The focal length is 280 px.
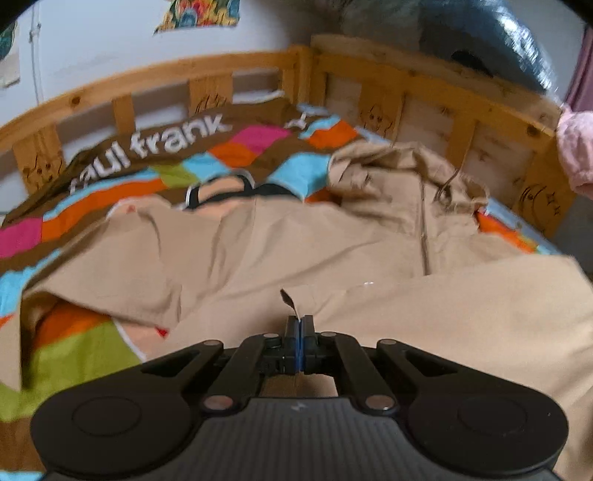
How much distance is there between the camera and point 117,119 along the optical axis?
0.46m

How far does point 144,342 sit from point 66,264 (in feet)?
0.42

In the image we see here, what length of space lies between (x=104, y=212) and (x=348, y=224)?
15.22 inches

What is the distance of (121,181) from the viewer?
1.407 feet

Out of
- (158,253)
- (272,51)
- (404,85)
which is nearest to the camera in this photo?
(158,253)

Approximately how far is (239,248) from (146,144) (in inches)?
14.17

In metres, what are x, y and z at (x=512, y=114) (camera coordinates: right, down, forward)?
(0.417, -0.276, 0.361)

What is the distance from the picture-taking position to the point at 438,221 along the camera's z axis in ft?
1.25

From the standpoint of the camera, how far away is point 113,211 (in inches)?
14.67

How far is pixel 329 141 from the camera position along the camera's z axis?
57.8 centimetres

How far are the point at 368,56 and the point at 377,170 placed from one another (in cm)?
42.3

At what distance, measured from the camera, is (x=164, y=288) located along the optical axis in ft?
0.88

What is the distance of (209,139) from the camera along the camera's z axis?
1.709ft

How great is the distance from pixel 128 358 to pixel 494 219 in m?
0.58

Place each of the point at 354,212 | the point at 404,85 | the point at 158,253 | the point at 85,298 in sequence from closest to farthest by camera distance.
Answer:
the point at 85,298 → the point at 158,253 → the point at 354,212 → the point at 404,85

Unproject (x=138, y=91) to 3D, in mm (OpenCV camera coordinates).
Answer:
(-367, -376, 468)

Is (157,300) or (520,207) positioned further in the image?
(520,207)

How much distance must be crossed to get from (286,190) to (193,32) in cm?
52.6

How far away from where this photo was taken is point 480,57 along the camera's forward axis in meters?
0.34

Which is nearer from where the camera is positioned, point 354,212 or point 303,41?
point 354,212

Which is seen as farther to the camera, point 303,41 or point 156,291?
point 303,41

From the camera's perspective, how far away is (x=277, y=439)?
1.86 inches

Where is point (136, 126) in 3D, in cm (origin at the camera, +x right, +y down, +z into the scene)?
(-38.5, -30.7, 51.7)
